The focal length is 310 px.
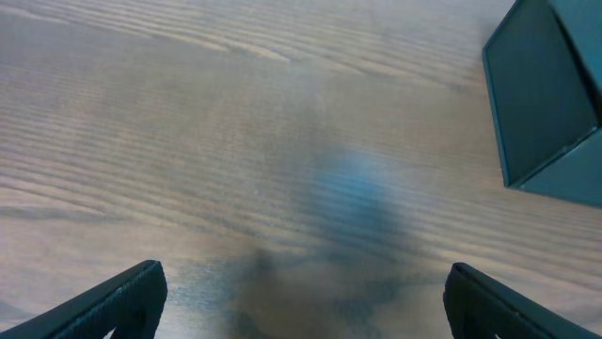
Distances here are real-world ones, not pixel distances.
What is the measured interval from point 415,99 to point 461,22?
158 millimetres

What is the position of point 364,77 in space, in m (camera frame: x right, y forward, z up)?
(0.060, 0.297, 0.090)

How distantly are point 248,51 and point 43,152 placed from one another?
0.19 m

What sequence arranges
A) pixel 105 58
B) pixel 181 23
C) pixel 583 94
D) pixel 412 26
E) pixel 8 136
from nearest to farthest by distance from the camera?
pixel 583 94, pixel 8 136, pixel 105 58, pixel 181 23, pixel 412 26

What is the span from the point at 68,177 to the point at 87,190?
0.065ft

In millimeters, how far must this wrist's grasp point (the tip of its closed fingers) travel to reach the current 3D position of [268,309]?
104

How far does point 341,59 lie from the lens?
1.009 feet

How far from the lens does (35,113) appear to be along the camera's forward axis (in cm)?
24.0

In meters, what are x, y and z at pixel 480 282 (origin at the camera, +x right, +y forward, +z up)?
(0.046, 0.078, -0.029)

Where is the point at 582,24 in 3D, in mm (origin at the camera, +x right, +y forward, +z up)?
(200, 217, 104)

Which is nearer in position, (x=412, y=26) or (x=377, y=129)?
(x=377, y=129)

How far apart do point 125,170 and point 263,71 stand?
148 millimetres

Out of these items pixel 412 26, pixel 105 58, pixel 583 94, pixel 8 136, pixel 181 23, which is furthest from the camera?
pixel 412 26

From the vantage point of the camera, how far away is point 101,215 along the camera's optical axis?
204 millimetres

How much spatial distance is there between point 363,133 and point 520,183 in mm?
128

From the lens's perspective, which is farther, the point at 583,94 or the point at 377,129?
the point at 377,129

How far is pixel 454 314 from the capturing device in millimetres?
90

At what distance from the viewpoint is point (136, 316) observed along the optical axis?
3.23 inches

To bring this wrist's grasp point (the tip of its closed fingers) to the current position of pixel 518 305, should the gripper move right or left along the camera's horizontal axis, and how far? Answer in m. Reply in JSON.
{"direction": "right", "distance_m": 0.048}

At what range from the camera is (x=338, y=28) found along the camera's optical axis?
13.11 inches

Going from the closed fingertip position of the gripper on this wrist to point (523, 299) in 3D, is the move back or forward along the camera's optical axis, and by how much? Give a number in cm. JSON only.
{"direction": "back", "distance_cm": 2.6}

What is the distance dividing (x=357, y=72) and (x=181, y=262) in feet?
0.75

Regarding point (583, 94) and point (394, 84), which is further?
point (394, 84)

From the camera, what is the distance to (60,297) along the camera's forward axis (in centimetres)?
17.7

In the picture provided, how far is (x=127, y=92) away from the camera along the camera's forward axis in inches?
10.24

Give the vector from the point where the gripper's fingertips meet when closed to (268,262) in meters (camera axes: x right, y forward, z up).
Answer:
(-0.021, 0.104, -0.026)

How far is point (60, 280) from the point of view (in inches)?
7.14
